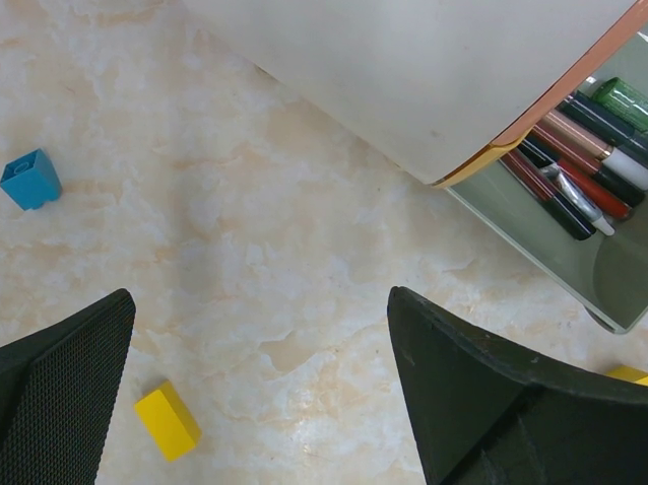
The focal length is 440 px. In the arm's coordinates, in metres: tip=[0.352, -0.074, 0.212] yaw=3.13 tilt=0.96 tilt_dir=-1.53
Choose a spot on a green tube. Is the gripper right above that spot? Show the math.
Green tube: pixel (625, 101)
Spot straight below the gripper: (277, 289)
Error right in the picture: about 0.238 m
Error up in the picture: about 0.129 m
Picture right, in the arm's axes = (cos(yaw), sin(yaw)) = (cos(3.13), sin(3.13)) = (-1.000, 0.012)
Picture up, in the arm's axes = (-sin(yaw), cos(yaw)) = (-0.012, -1.000)
Move = error right * picture right + error up * picture up = 0.238 * (-1.000, 0.012) + 0.129 * (-0.012, -1.000) = (-0.240, -0.126) m
Goal = tip + move = (0.352, -0.074) + (-0.240, -0.126) = (0.112, -0.200) m
Distance to move = sqrt((-0.240)^2 + (-0.126)^2) = 0.271 m
Lined up (within 0.02 m)? 0.271 >= 0.02, so no
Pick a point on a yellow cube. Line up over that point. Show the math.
Yellow cube: pixel (162, 409)
Spot straight below the gripper: (277, 289)
Error right in the picture: about -0.085 m
Error up in the picture: about -0.088 m
Picture right, in the arm's axes = (cos(yaw), sin(yaw)) = (cos(3.13), sin(3.13)) = (-1.000, 0.012)
Picture up, in the arm's axes = (-sin(yaw), cos(yaw)) = (-0.012, -1.000)
Move = error right * picture right + error up * picture up = -0.085 * (-1.000, 0.012) + (-0.088) * (-0.012, -1.000) = (0.086, 0.087) m
Goal = tip + move = (0.352, -0.074) + (0.086, 0.087) = (0.438, 0.013) m
Distance to move = sqrt(0.086^2 + 0.087^2) = 0.122 m
Already lined up (within 0.02 m)? 0.122 >= 0.02, so no
